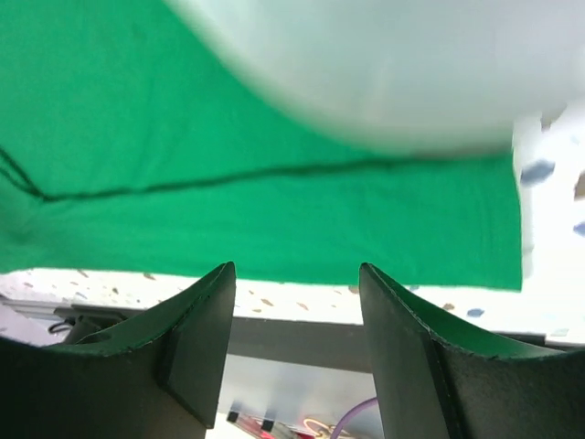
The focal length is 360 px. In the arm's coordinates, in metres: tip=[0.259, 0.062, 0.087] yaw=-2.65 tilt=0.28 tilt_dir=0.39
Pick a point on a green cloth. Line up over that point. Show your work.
Green cloth: at (144, 162)
Spot straight below the gripper: (338, 152)
Gap right in the picture ≈ -0.137 m
Gap up in the picture ≈ -0.037 m
Picture right, in the arm's axes = (cos(yaw), sin(yaw)) = (cos(-2.65), sin(-2.65)) = (-0.882, -0.472)
Picture up, in the arm's axes = (-sin(yaw), cos(yaw)) = (0.472, -0.882)
Move = gap right × picture right + gap up × picture up = -0.137 × (-0.882, -0.472) + (-0.037) × (0.472, -0.882) = (0.103, 0.097) m
Target = tip + move = (0.259, 0.062) + (0.103, 0.097) = (0.362, 0.159) m
Distance to move = √(0.103² + 0.097²) = 0.141 m
Lined up before moving (within 0.02 m)? 0.141 ≥ 0.02, so no
